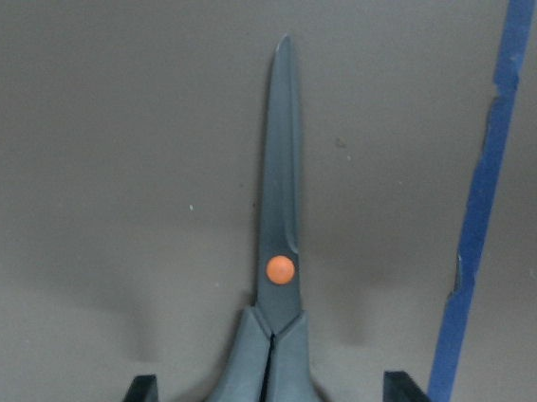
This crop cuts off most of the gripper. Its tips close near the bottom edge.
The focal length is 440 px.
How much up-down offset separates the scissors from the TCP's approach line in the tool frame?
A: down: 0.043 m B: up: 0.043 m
B
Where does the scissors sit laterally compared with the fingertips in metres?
Right: 0.004 m
